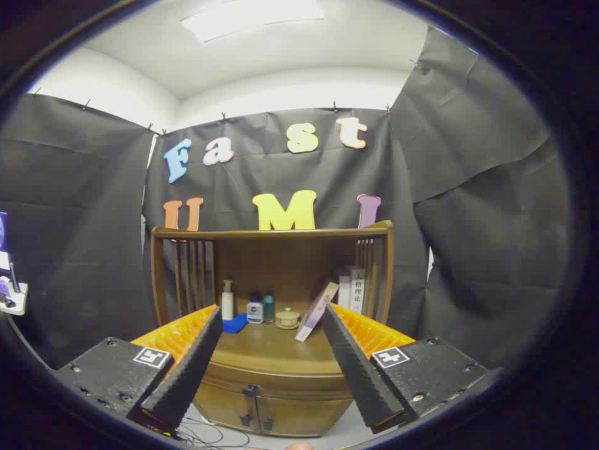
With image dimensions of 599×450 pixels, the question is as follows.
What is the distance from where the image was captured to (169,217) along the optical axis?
3.704 ft

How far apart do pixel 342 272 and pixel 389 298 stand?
0.26 meters

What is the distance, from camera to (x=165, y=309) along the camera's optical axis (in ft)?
1.34

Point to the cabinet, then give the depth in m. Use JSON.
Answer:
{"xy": [270, 330], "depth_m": 0.609}

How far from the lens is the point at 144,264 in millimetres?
1029

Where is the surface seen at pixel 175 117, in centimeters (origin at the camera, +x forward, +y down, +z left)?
(179.2, -157.0, 149.0)

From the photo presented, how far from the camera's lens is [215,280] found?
2.385 feet

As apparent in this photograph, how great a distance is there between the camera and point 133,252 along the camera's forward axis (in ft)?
3.15

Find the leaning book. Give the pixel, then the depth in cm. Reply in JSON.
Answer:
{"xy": [316, 313], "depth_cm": 53.3}

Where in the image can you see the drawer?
(296,387)

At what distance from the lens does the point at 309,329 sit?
527 mm

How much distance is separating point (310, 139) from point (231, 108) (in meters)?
1.14

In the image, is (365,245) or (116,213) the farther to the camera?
(116,213)

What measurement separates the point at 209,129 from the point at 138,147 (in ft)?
1.97

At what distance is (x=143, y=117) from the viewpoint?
1.35m

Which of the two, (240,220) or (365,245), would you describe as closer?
(365,245)

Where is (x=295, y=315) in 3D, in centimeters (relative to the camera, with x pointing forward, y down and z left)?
(64.3, 36.7, 0.7)

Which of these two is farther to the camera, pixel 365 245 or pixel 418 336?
pixel 418 336

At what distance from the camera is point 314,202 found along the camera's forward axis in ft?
3.62

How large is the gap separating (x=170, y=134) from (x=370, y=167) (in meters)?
1.60
